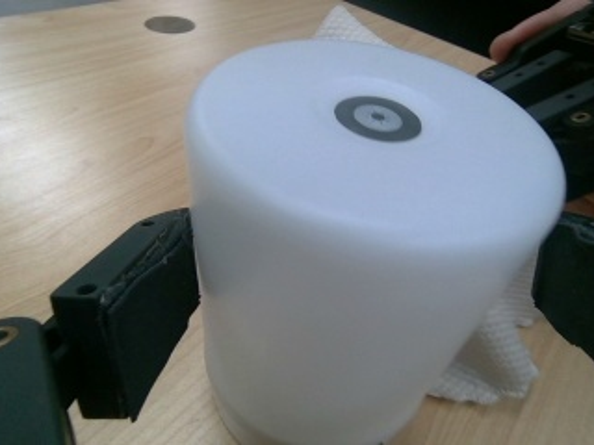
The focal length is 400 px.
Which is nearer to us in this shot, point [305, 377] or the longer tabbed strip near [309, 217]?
not in frame
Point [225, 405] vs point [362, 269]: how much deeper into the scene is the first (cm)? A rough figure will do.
7 centimetres
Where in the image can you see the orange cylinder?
orange cylinder not found
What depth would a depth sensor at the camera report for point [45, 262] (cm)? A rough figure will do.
20 centimetres
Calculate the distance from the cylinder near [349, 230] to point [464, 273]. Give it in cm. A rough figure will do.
2 centimetres
